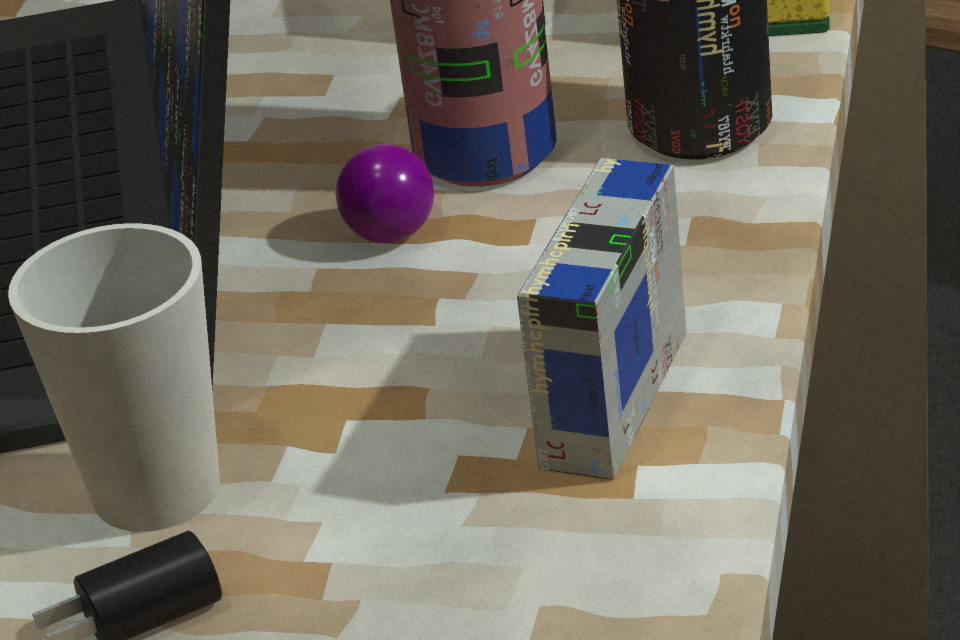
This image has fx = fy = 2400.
Q1. How far does the camera sit from the plug near <137, 592>? I need it in mm. Return JSON.
A1. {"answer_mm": 783}

Q2. How far does the camera sit from the ball near <384, 193>? I need it in mm. Return JSON.
A2. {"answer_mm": 949}

Q3. How far does the camera sit from the box near <603, 317>? I need it in mm. Return JSON.
A3. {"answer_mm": 801}

Q4. How far does the camera sit from the cup near <127, 369>? I need it in mm. Return JSON.
A4. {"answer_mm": 791}

